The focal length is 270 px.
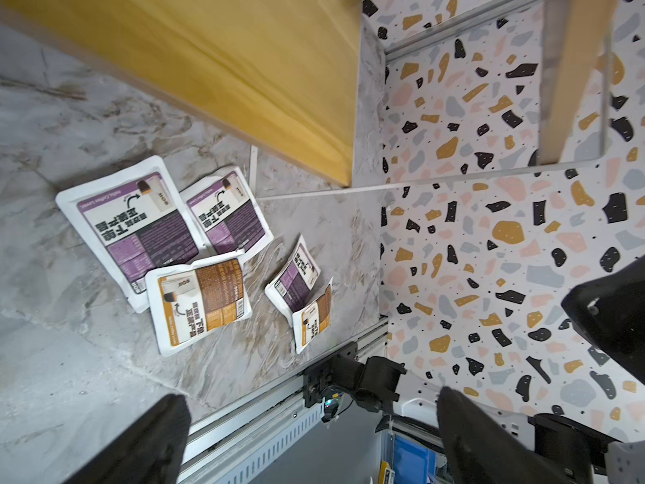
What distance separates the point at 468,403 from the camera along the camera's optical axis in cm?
8.3

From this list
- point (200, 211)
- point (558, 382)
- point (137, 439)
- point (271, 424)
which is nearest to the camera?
point (137, 439)

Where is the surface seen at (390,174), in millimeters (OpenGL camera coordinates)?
(202, 187, -830)

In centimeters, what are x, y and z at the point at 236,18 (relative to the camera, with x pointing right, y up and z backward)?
(-5.5, 13.1, -17.4)

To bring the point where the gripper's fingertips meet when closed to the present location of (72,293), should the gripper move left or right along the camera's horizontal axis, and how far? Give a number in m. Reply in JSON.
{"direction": "left", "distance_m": 0.219}

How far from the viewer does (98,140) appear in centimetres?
24.7

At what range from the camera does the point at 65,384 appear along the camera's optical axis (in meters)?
0.23

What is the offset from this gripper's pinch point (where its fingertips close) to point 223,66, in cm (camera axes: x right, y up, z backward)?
(-5.8, 15.4, -7.5)

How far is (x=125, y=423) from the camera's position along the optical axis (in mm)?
264

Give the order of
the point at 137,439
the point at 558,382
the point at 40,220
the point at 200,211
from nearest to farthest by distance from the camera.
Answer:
the point at 137,439, the point at 40,220, the point at 200,211, the point at 558,382

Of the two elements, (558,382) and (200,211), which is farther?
(558,382)

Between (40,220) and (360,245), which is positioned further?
(360,245)

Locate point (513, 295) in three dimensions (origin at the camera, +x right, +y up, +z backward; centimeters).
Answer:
(46.1, -12.3, -67.1)

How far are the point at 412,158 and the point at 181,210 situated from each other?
0.67m

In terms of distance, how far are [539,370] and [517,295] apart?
0.538ft

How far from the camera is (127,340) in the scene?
0.27m

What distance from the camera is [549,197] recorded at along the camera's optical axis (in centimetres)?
63.9

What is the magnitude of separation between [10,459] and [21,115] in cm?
25.3

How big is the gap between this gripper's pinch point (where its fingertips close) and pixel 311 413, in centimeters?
49.3

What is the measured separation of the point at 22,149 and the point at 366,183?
600 millimetres

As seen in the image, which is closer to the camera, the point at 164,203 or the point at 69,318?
the point at 69,318

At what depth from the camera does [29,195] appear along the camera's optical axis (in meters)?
0.21

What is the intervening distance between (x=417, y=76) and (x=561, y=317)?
0.67m

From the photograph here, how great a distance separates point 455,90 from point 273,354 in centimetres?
75.2

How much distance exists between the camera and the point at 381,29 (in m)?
0.74

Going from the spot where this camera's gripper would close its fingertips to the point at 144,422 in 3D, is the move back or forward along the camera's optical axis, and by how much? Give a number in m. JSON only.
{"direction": "back", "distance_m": 0.021}

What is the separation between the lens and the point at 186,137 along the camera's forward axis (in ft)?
1.03
